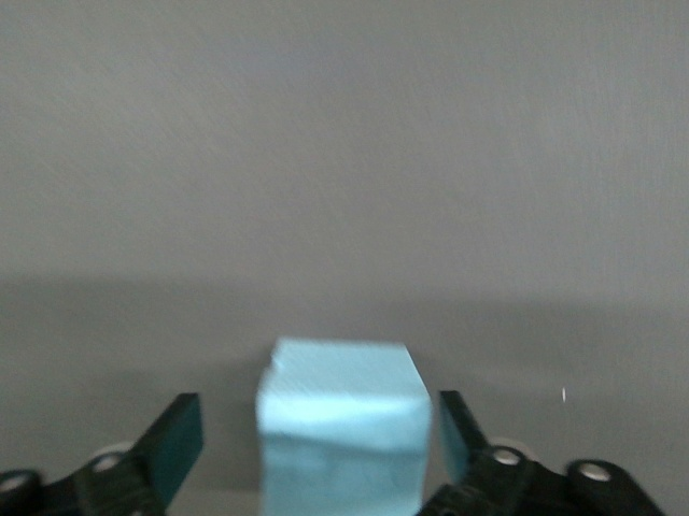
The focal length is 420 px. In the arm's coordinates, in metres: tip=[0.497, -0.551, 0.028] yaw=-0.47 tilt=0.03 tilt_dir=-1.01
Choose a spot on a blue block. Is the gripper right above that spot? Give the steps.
Blue block: at (342, 425)
Where the gripper would land: (321, 420)
Offset right in the picture ≈ 0.009 m
Offset up in the picture ≈ 0.009 m
Picture right, in the arm's axes = (cos(yaw), sin(yaw)) = (cos(-0.47), sin(-0.47)) = (0.892, -0.453)
Picture up, in the arm's axes = (-sin(yaw), cos(yaw)) = (0.453, 0.892)
Move = offset right · picture right + offset up · picture up = 0.009 · (0.892, -0.453) + 0.009 · (0.453, 0.892) = (0.012, 0.004) m
New position = tip + move = (0.497, -0.551) + (0.012, 0.004) = (0.509, -0.547) m
Distance to move = √(0.012² + 0.004²) = 0.013 m
Lined up (within 0.02 m)? 0.013 < 0.02, so yes
